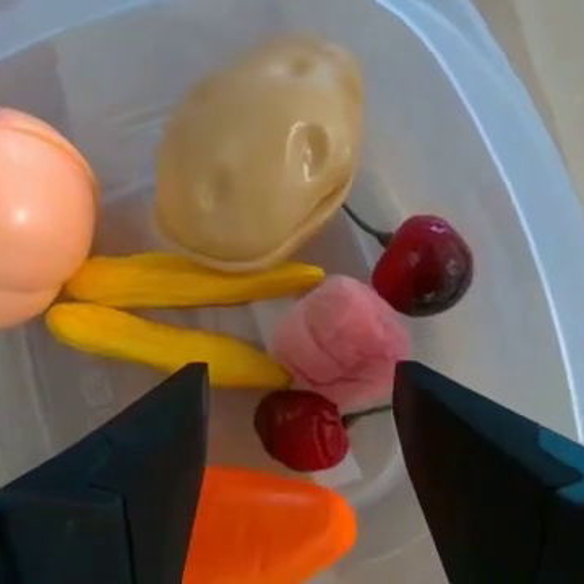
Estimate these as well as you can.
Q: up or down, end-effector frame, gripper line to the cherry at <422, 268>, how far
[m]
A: 0.020 m up
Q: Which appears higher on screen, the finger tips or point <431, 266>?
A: Point <431, 266>
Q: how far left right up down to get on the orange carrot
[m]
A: 0.006 m to the left / 0.030 m down
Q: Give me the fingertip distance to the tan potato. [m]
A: Approximately 0.052 m
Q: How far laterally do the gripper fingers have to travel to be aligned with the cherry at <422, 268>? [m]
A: 0.027 m to the right
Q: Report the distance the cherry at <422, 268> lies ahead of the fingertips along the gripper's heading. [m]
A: Approximately 0.018 m
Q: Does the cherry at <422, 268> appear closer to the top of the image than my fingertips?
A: Yes
